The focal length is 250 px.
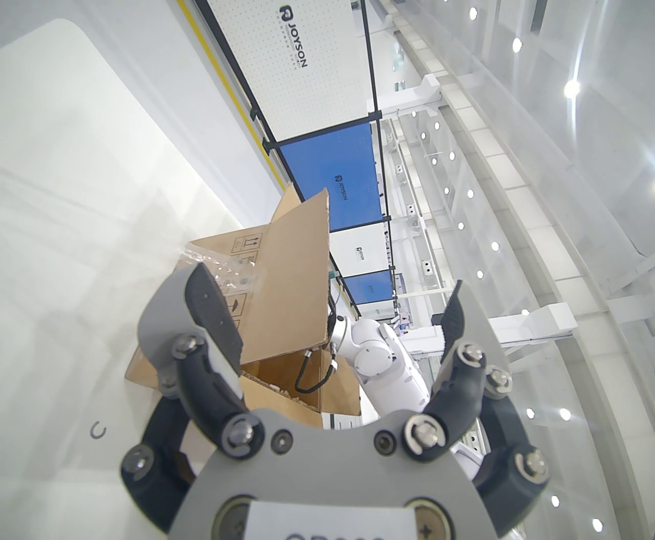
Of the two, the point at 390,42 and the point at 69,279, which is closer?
the point at 69,279

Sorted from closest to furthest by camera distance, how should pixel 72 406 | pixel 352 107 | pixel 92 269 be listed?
pixel 72 406 → pixel 92 269 → pixel 352 107

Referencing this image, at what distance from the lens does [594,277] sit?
12.788 ft

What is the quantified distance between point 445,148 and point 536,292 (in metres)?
4.384

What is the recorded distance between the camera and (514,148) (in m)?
4.918

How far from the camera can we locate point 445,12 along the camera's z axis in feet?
18.508

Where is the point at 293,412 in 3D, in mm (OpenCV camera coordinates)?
(-59, 211, 356)

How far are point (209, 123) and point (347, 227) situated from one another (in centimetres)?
219.6

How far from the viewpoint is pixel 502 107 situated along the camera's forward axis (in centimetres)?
496.2

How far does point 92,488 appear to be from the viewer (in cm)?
22.9

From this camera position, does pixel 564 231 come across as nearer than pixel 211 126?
No

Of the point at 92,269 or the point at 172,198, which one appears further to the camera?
the point at 172,198

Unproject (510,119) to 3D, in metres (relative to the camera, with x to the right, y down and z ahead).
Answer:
(3.691, -3.147, 4.849)

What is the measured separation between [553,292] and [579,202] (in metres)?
1.660

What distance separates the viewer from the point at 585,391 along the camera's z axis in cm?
396.9

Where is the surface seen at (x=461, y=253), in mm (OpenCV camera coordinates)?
(3535, -465, 6713)

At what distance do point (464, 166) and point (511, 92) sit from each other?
175.5 cm

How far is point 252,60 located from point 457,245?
652.0cm

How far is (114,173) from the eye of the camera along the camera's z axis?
1.037 ft

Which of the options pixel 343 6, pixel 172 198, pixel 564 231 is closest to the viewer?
pixel 172 198

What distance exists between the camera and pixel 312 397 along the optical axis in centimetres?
50.1

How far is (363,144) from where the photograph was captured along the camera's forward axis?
2.443m

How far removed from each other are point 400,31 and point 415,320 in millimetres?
8297
